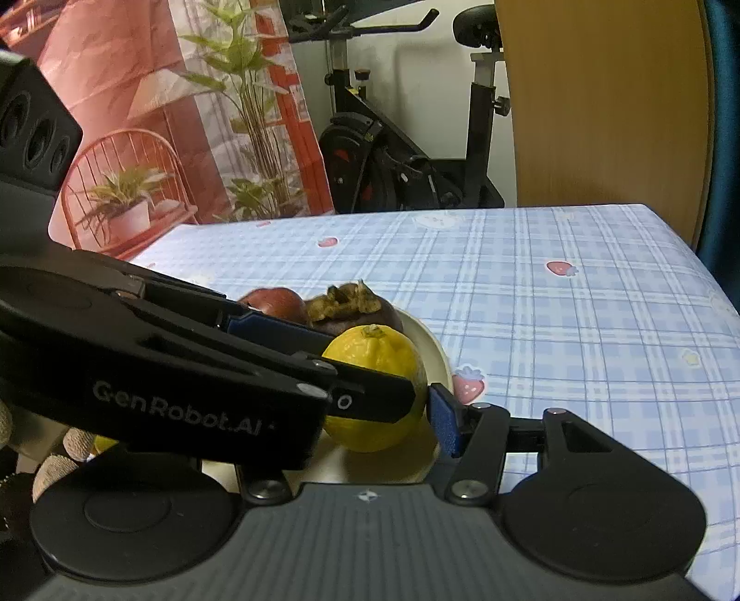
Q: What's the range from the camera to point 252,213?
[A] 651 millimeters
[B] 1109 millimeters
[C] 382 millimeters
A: B
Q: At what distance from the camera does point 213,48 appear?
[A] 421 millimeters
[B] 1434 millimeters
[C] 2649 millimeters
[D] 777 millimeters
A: D
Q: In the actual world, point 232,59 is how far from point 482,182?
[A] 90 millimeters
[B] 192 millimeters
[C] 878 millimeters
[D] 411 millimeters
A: C
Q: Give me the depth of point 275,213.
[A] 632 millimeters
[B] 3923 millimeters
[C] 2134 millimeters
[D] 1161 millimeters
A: D
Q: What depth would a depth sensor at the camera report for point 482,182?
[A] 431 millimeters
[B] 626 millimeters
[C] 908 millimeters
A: C
